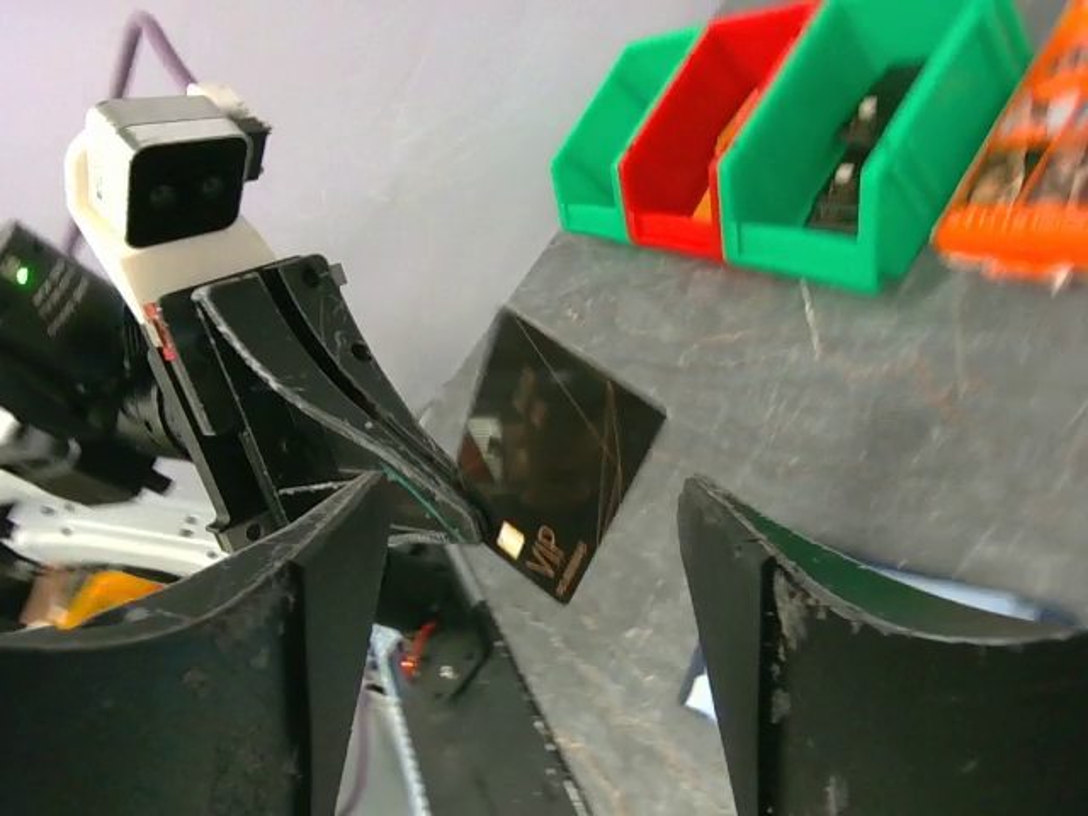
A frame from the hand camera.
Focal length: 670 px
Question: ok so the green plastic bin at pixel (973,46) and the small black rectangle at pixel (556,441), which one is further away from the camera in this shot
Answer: The green plastic bin is farther.

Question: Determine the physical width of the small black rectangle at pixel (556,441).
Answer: About 5.3 centimeters, judging by the image.

